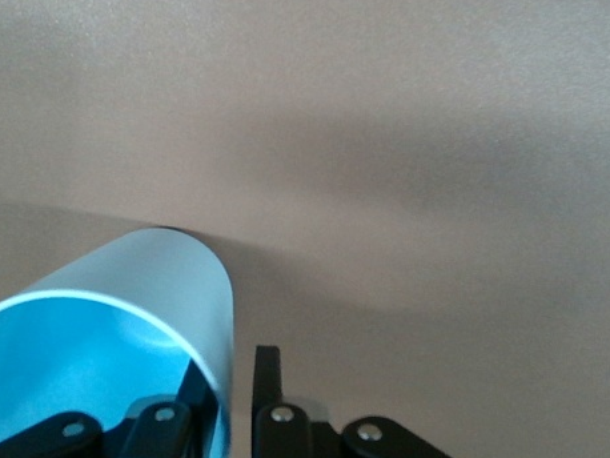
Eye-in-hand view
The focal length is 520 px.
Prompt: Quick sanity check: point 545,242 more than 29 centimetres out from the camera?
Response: No

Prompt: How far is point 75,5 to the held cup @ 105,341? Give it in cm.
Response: 12.8 centimetres

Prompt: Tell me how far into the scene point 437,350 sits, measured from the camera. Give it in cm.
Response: 22.5 centimetres

